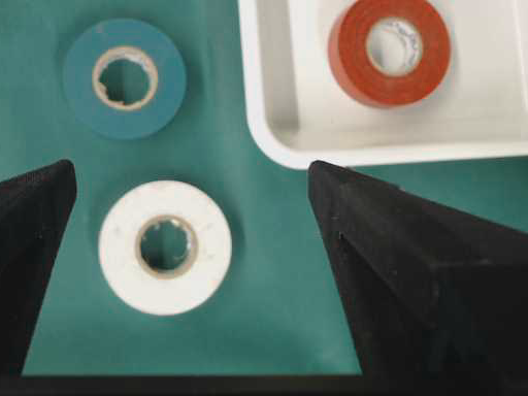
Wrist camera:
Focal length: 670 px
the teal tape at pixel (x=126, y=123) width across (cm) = 7
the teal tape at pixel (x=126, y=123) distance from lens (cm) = 38
